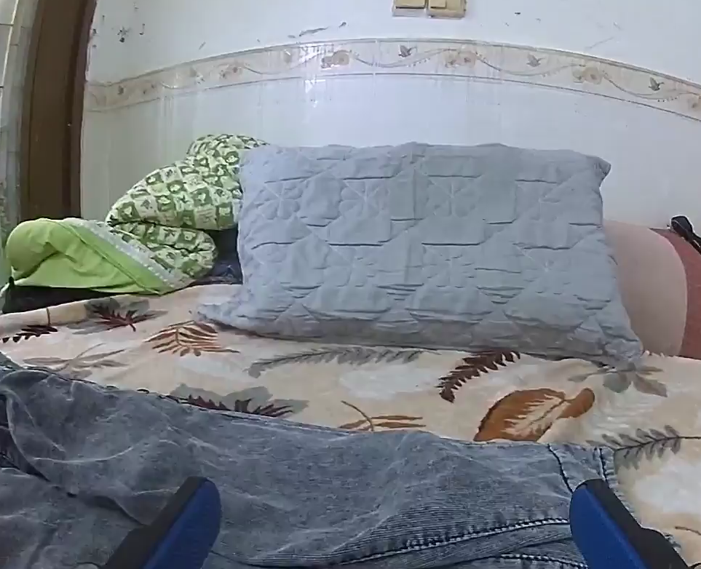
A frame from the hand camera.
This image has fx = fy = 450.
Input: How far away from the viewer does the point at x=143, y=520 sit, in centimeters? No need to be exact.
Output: I'd estimate 24 cm.
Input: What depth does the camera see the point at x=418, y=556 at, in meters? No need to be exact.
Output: It's about 0.22 m away.
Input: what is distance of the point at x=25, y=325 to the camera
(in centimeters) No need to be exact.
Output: 61 cm, roughly.
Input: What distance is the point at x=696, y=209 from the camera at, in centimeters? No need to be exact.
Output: That's 84 cm.
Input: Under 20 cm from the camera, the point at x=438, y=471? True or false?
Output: False.
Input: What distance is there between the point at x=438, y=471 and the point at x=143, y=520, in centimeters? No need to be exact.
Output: It's about 20 cm.
